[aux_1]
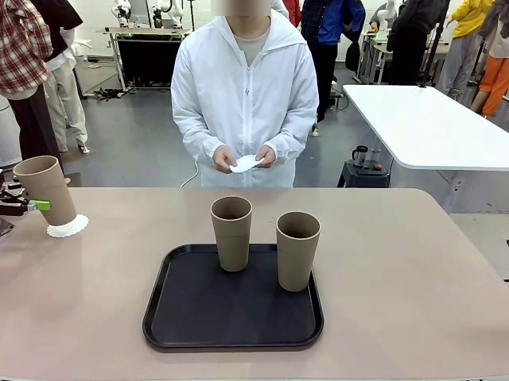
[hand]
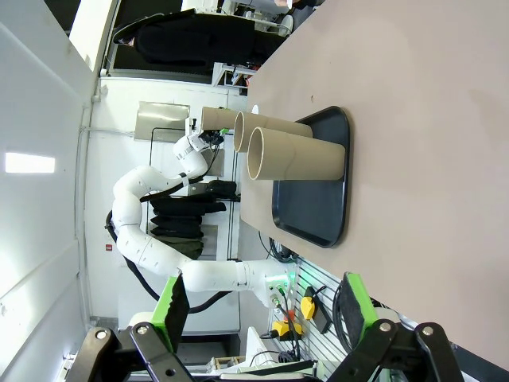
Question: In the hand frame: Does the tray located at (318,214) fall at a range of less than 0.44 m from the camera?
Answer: nope

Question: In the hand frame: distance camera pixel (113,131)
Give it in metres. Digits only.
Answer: 3.90

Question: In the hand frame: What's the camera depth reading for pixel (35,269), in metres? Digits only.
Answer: 2.37

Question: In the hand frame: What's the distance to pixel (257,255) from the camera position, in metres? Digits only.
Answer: 3.68

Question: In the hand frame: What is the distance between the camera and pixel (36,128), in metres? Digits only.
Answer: 2.28

